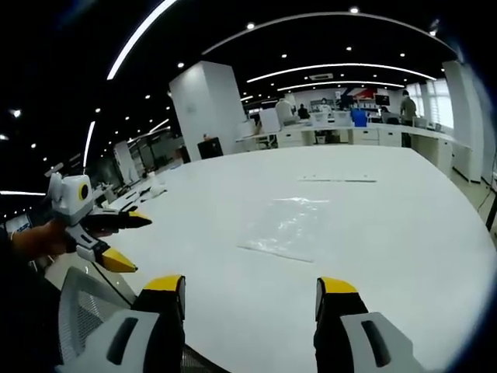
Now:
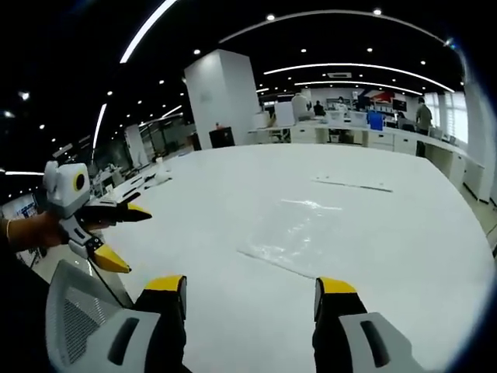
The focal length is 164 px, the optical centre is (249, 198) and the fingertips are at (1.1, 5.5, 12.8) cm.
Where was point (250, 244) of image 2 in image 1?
[247, 239]
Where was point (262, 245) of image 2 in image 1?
[258, 239]
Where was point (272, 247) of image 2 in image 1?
[267, 239]
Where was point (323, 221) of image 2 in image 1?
[314, 215]
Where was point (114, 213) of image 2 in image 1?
[117, 220]
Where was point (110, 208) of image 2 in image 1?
[113, 216]
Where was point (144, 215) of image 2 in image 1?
[145, 221]
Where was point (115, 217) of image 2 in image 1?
[117, 225]
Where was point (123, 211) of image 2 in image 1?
[125, 218]
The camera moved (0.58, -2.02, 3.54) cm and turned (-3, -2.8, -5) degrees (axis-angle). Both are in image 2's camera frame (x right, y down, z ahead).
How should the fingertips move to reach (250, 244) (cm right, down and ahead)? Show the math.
In image 1: (247, 239)
Lens distortion: small
Corrected for the turn = (247, 239) rotated by (3, 2.8, 5) degrees = (252, 230)
Disparity in y = 230 − 244 = -14 px
Pixels from centre = 230 − 198 = 32 px
Depth = (focal length × move down − pixels from centre × move ahead) / disparity = (164 × (-2.02) − 32 × 3.54) / (-14) = (-331.28 − 113.28) / (-14) = -444.56 / (-14) = 31.8 cm
Right of the camera ≈ 0.3 cm
Down from the camera ≈ 9.1 cm
Offset = (right, down, depth) − fingertips = (0.3, 9.1, 31.8) − (1.1, 5.5, 12.8) = (-0.8, 3.6, 19.0) cm
Between the fingers? no
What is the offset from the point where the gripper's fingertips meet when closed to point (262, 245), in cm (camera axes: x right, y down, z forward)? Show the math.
In image 1: (258, 239)
Lens distortion: small
Corrected for the turn = (258, 239) rotated by (3, 2.8, 5) degrees = (263, 231)
Disparity in y = 231 − 245 = -14 px
Pixels from centre = 231 − 198 = 33 px
Depth = (focal length × move down − pixels from centre × move ahead) / disparity = (164 × (-2.02) − 33 × 3.54) / (-14) = (-331.28 − 116.82) / (-14) = -448.1 / (-14) = 32.0 cm
Right of the camera ≈ 2.7 cm
Down from the camera ≈ 9.4 cm
Offset = (right, down, depth) − fingertips = (2.7, 9.4, 32.0) − (1.1, 5.5, 12.8) = (1.6, 3.9, 19.2) cm
Between the fingers? no
